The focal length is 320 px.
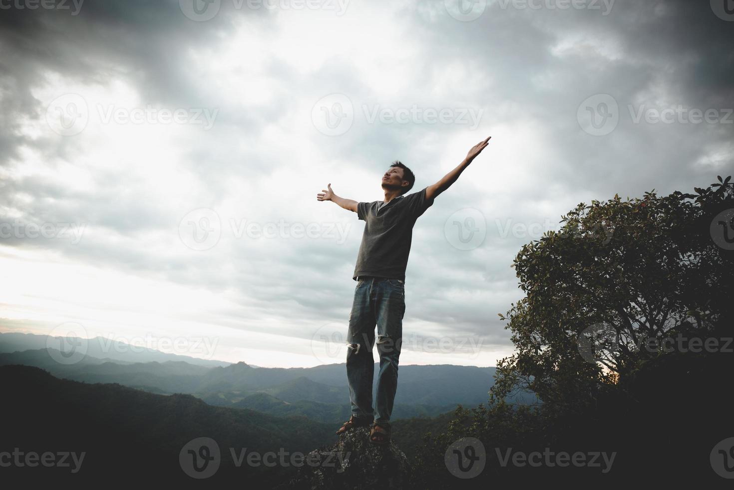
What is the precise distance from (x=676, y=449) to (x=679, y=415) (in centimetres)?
84

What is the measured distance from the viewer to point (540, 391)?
1072 centimetres

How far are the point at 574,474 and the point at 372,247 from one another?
10435 millimetres

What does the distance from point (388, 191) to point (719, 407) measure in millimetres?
10091

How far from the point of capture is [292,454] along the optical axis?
5.09 meters

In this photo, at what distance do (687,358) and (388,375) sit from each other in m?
9.15

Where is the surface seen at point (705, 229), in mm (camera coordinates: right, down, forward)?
(10330, -464, 9812)

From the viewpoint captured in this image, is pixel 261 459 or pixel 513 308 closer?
pixel 261 459

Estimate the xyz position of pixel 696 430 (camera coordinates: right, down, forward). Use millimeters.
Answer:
(8378, 4707, 8188)

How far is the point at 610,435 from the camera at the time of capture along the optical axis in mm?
9367

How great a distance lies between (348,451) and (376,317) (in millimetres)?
1703

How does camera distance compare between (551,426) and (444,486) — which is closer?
(551,426)

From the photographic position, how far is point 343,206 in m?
5.60

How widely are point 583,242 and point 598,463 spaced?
6691 mm

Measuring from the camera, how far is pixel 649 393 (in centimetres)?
896

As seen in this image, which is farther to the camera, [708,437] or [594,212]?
[594,212]

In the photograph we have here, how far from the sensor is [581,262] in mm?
11078

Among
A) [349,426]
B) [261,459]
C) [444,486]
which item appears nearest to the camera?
[349,426]

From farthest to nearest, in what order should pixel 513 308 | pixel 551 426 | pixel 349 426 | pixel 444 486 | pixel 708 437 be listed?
pixel 444 486 → pixel 513 308 → pixel 551 426 → pixel 708 437 → pixel 349 426

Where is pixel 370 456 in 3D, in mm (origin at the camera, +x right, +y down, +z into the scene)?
(47, 2621, 3998)

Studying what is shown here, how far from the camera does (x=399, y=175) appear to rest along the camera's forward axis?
5258mm

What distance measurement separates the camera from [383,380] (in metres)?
4.19

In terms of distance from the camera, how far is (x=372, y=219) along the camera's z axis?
496 cm
